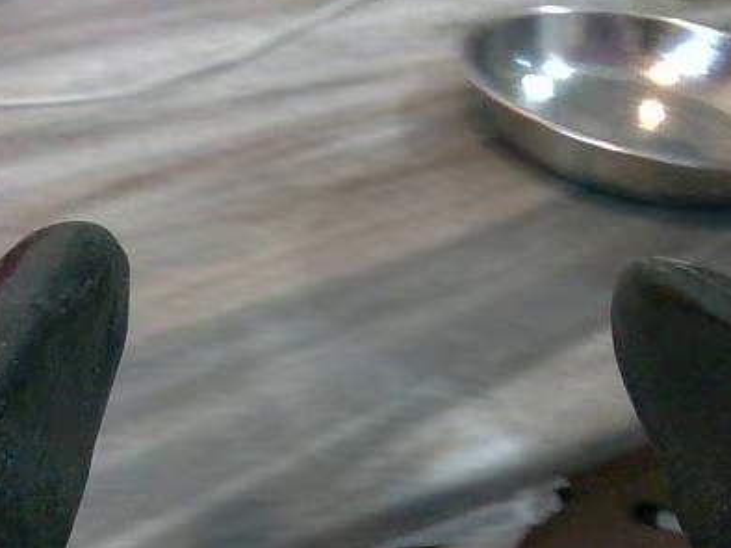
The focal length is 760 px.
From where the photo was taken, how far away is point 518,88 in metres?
0.323

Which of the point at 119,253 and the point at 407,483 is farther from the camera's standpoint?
the point at 407,483

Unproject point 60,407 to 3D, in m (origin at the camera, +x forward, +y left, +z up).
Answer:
(0.076, 0.031, -0.014)

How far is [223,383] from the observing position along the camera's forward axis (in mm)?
196

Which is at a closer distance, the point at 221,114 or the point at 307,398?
the point at 307,398

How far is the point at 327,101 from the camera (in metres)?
0.329

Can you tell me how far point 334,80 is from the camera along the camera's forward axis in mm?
345

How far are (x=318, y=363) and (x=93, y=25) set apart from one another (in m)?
0.271

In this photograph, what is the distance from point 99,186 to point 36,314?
0.675 ft

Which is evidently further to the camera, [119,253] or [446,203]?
[446,203]

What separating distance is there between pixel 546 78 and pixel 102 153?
194 mm

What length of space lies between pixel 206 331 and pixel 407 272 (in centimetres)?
6.6

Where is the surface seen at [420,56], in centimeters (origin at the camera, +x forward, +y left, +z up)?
(37.4, -2.7, 11.0)

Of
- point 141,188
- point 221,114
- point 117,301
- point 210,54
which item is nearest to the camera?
point 117,301

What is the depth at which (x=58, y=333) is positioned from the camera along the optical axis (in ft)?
0.242

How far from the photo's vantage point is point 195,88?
0.330m

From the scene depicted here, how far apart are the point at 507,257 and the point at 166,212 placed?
0.381ft

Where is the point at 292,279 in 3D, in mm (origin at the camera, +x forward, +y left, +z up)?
(231, 23, -1)

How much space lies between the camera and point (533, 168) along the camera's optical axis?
0.294 meters

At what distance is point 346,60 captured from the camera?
1.197ft

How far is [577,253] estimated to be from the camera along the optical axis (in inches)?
9.96

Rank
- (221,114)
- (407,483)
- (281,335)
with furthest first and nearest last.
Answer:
(221,114), (281,335), (407,483)

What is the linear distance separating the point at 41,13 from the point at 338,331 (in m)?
0.290
